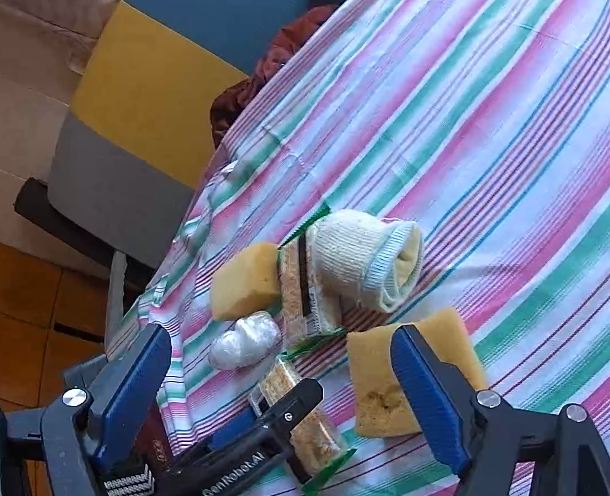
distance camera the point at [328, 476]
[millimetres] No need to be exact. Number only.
187
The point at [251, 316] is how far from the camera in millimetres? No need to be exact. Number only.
290
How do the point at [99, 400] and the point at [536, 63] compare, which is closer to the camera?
point at [99, 400]
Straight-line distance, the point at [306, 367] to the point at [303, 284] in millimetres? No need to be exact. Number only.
65
